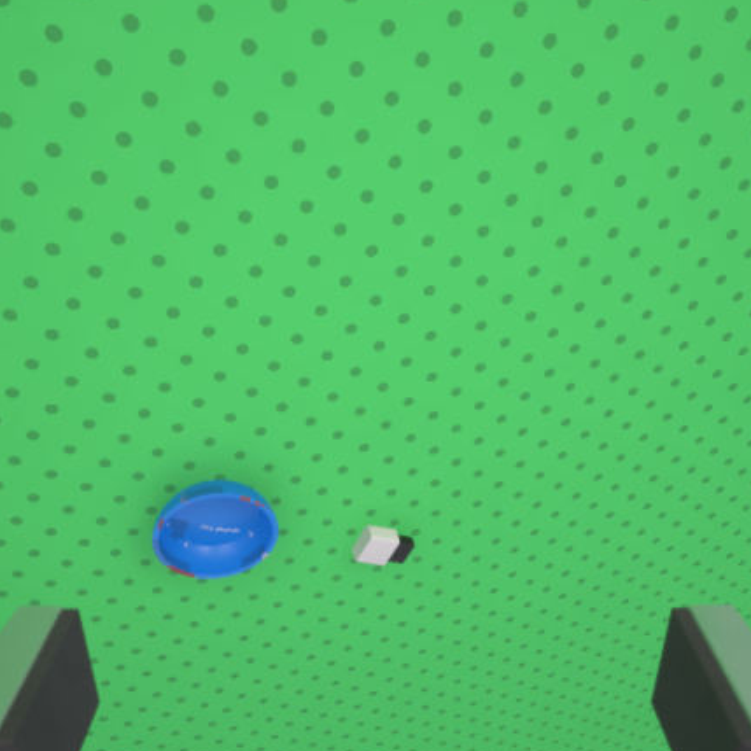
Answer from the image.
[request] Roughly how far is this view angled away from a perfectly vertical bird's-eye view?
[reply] 39°
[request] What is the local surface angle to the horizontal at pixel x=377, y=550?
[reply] 1°
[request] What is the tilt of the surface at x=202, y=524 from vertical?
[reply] 90°
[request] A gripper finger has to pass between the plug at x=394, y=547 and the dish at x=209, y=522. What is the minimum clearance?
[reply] 5 cm
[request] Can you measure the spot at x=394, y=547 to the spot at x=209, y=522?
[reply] 10 cm
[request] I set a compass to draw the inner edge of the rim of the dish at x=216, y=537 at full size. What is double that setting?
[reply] 6 cm
